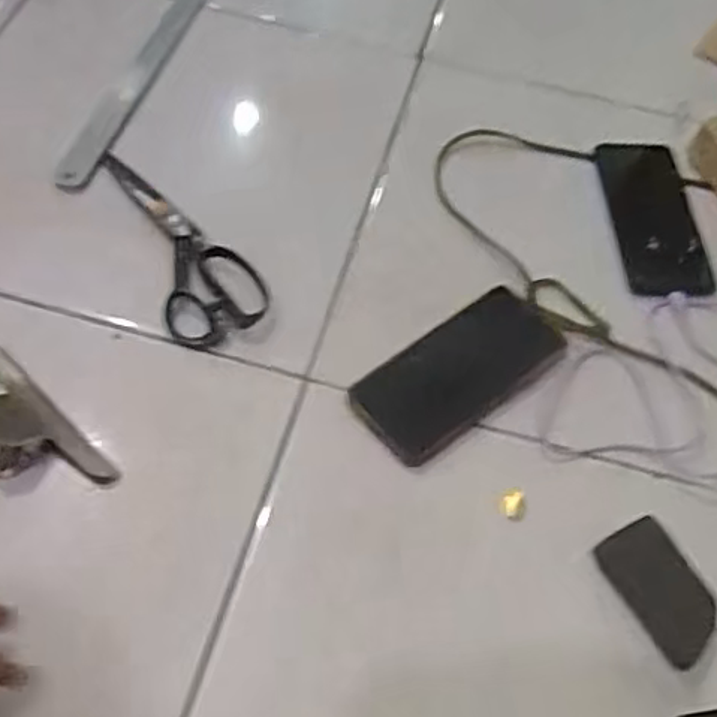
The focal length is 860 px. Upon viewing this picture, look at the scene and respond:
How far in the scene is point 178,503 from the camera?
58.4 centimetres

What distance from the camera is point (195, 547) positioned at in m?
0.570

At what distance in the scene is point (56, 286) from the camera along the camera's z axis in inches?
26.01

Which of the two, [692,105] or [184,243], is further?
[692,105]

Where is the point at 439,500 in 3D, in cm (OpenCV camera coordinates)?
(5.6, 9.9, 59.6)

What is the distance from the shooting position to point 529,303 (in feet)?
2.267

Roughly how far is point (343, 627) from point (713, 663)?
237mm

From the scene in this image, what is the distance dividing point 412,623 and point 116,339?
11.88 inches

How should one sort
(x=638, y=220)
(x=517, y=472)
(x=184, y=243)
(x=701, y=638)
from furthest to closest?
(x=638, y=220) > (x=184, y=243) > (x=517, y=472) > (x=701, y=638)

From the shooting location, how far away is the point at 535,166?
0.792m

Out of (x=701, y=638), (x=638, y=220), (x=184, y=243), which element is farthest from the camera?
(x=638, y=220)

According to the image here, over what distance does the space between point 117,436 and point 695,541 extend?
0.410m

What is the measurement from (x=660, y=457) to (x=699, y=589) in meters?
0.106

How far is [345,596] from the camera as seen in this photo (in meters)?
0.564

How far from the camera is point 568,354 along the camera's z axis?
671mm

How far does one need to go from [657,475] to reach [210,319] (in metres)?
0.349

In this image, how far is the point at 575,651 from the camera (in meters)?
0.542

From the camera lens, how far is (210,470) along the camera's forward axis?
0.600 meters

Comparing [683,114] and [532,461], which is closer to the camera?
[532,461]

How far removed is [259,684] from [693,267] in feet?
1.731

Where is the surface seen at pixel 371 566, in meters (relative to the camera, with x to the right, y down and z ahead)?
(0.009, 0.140, 0.575)

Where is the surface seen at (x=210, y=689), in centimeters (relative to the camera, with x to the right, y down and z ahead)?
(-9.1, 20.2, 52.1)

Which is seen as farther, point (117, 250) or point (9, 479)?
point (117, 250)
